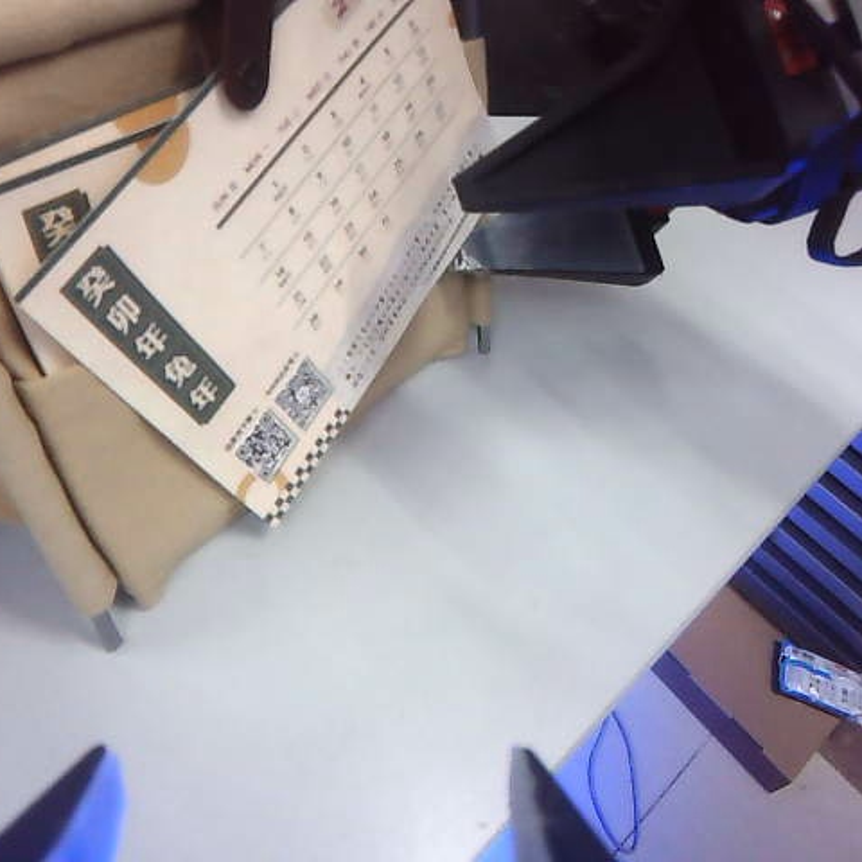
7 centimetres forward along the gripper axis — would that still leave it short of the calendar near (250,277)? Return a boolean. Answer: True
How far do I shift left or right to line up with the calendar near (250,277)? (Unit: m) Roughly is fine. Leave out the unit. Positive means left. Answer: 0.03
